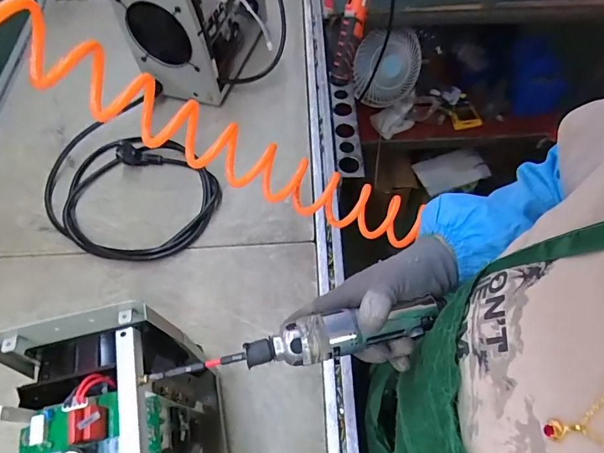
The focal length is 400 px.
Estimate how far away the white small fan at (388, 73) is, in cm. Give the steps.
Opposite edges: (381, 29), (381, 108)
Real size ≈ 21.0 cm
Apparent size = 108 - 29 = 79 px
Distance from the camera = focal length * real size / apparent size = 400 * 21.0 / 79 = 106.3 cm
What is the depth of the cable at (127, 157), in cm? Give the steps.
Opposite edges: (53, 163), (201, 235)
Real size ≈ 28.2 cm
Apparent size = sqrt((201 - 53)^2 + (235 - 163)^2) = 165 px
Distance from the camera = focal length * real size / apparent size = 400 * 28.2 / 165 = 68.4 cm
